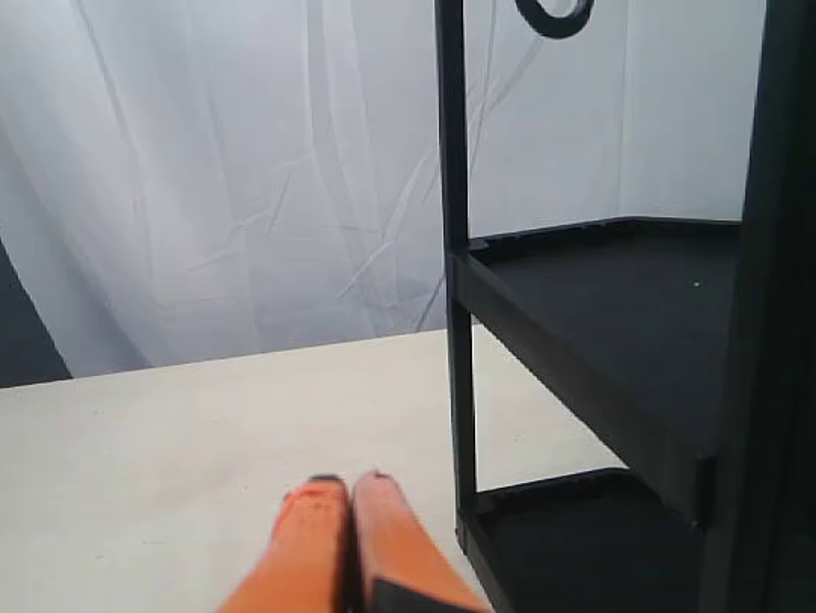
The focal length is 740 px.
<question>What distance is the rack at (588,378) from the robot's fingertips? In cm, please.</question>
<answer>13.8 centimetres, roughly.</answer>
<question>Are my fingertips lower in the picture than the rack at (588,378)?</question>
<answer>Yes.</answer>
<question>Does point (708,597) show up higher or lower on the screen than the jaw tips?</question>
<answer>Point (708,597) is lower in the photo.</answer>
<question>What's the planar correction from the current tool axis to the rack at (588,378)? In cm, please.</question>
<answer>Move 7.5 centimetres to the right and 2.5 centimetres down.</answer>
